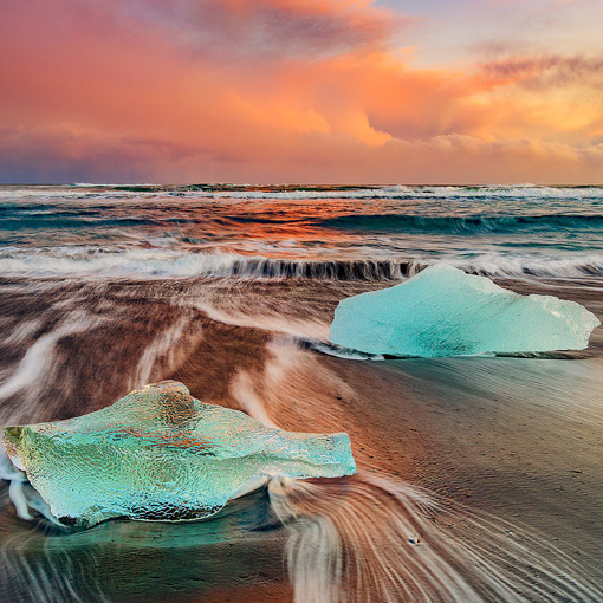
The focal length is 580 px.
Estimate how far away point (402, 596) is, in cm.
123.3
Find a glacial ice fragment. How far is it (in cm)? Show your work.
Position in the image: (163, 456)
Edges: (14, 461), (350, 449)
Span in pixels = √((350 - 14)² + (461 - 449)²) = 336 px
Physical span ≈ 88.0 cm
Distance from the camera = focal length · physical span / span in pixels = 580 · 88.0 / 336 = 151.9 cm
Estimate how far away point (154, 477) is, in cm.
148.7
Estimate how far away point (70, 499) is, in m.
1.47
